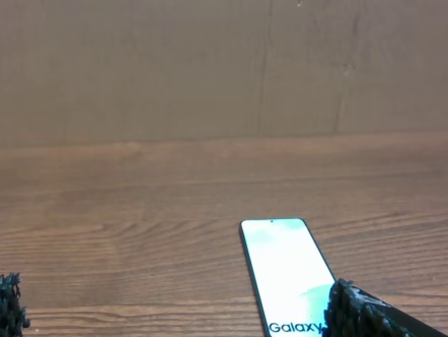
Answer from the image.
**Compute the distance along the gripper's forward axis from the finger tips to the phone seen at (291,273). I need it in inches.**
approximately 6.7 inches

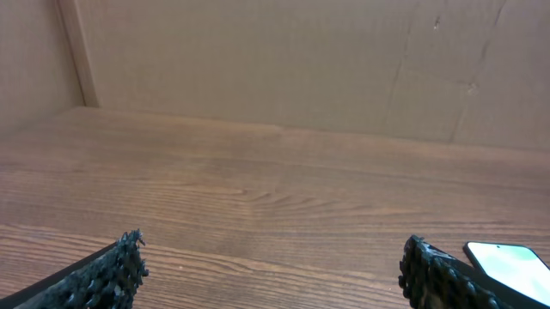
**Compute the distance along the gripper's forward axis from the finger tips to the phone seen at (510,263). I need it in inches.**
approximately 5.9 inches

